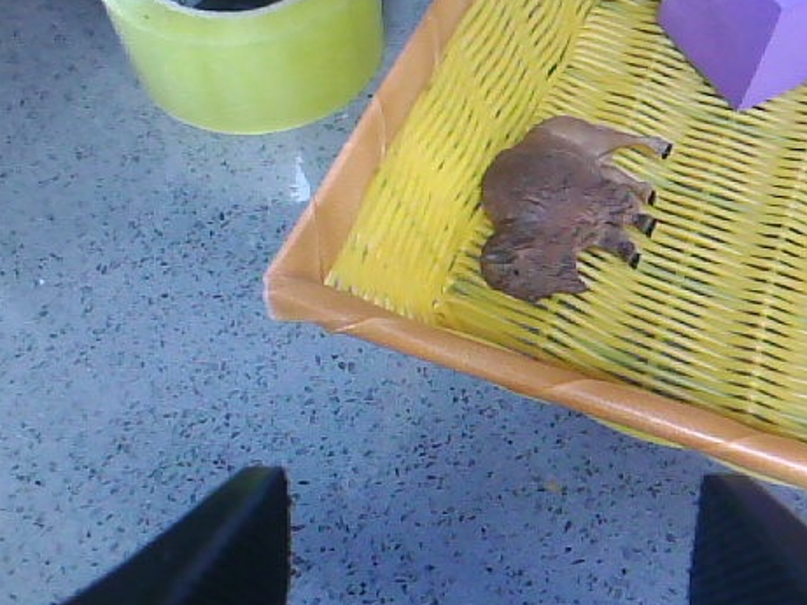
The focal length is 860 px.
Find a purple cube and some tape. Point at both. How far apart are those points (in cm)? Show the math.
Purple cube: at (771, 0), depth ~ 31.4 cm
Tape: at (268, 69), depth ~ 33.1 cm
Difference in the image plane ~ 18.7 cm
Depth difference = 33.1 - 31.4 = 1.7 cm
Straight-line distance = sqrt(difference in the image plane**2 + depth difference**2) = sqrt(18.7**2 + 1.7**2) = 18.8 cm
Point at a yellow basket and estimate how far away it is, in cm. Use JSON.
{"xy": [799, 333], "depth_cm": 30.1}
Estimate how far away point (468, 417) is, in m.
0.294
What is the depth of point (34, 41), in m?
0.371
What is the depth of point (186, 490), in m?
0.278
